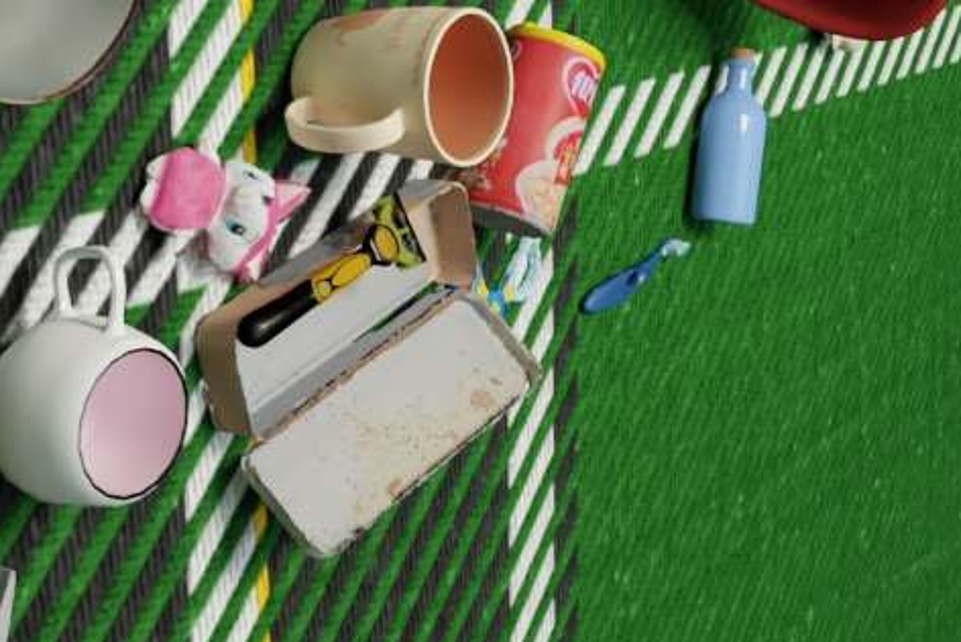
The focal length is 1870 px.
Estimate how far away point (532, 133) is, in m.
1.134
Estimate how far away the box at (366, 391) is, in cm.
106.7
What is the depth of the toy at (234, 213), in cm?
97.5
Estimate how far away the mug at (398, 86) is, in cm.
101.6
